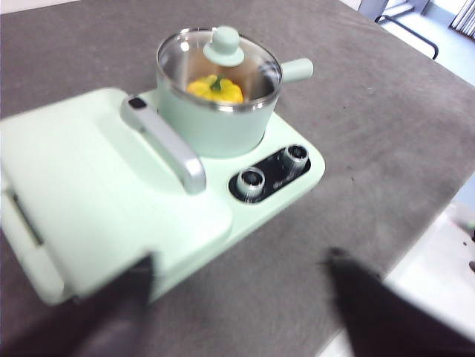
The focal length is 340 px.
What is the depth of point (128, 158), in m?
0.369
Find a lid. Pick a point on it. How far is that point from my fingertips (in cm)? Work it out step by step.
Where the fingertips would meet: pixel (245, 260), depth ≈ 12.3 cm
Lid: pixel (182, 59), depth ≈ 42.6 cm
Ahead = object depth - fingertip depth = 42.6 - 12.3 = 30.3 cm
Right of the fingertips ≈ -7.8 cm
Down from the fingertips ≈ -17.9 cm
Total distance = √(ahead² + right² + down²) = √(30.3² + (-7.8)² + (-17.9)²) = 36.0 cm
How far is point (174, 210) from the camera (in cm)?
33.9
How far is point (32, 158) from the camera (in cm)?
34.6
